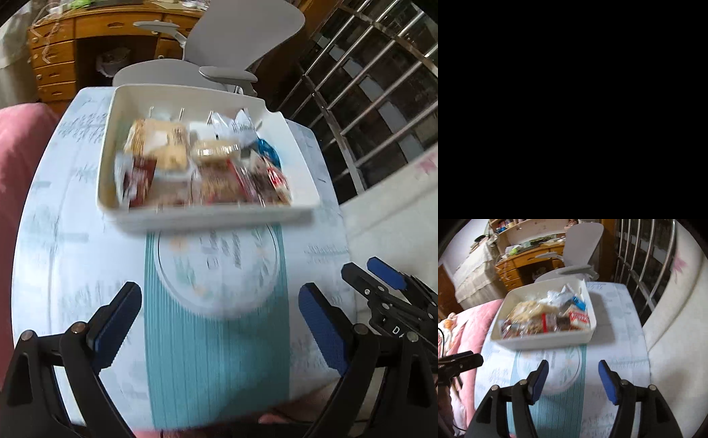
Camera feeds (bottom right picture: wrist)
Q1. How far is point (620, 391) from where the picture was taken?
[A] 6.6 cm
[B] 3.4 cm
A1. A

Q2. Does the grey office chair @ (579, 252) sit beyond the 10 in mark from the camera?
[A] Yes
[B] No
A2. A

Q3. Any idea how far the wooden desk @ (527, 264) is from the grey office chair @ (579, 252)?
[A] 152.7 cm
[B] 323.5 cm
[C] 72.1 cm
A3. C

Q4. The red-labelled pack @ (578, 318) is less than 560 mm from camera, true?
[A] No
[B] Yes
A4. B

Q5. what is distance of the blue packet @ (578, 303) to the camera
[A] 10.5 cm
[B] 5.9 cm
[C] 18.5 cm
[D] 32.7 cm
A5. D

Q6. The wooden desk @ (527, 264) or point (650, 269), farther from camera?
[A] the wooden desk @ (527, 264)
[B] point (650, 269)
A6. A

